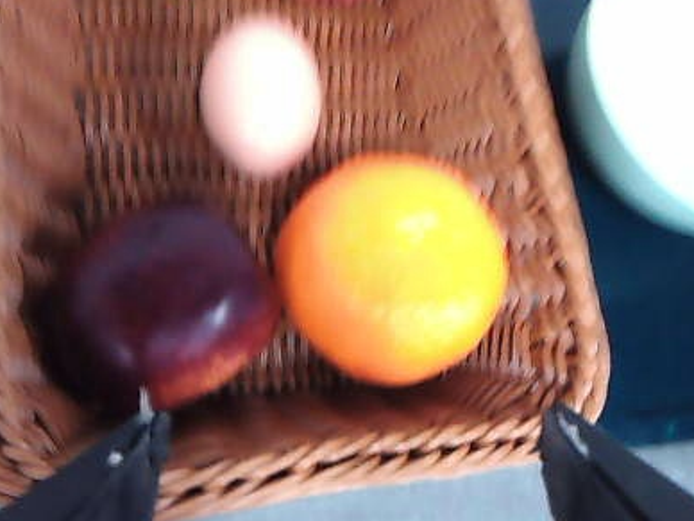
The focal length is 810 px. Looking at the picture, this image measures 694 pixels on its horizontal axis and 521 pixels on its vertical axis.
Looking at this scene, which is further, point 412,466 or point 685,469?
point 685,469

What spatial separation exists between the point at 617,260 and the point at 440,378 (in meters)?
0.11

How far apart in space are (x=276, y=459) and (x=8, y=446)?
0.07 meters

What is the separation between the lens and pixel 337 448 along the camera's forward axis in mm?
235

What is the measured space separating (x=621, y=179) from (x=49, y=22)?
0.743 feet

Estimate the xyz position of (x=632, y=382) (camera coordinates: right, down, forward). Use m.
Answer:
(0.121, 0.052, 0.346)

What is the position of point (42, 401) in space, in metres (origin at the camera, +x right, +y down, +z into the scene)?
(-0.083, 0.039, 0.226)

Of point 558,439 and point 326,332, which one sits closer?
point 558,439

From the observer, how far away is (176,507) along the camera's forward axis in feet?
0.71

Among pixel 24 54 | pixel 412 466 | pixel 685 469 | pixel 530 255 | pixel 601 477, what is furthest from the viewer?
pixel 685 469

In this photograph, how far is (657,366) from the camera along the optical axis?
35.2 centimetres

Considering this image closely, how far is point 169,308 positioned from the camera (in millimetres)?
227

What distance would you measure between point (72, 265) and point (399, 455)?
0.11 m

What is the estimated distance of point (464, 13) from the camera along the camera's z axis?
319mm

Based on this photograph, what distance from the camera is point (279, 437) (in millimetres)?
245

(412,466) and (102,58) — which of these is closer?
(412,466)

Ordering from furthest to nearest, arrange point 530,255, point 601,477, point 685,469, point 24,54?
point 685,469 → point 530,255 → point 24,54 → point 601,477

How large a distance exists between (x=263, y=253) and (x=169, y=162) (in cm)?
4.9

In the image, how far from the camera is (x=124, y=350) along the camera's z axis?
0.738ft

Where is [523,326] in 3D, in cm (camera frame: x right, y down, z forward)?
(6.2, 2.3, 28.5)

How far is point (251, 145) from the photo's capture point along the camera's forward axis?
0.28m

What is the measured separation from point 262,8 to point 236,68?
0.07 meters

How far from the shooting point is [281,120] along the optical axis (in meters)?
0.28
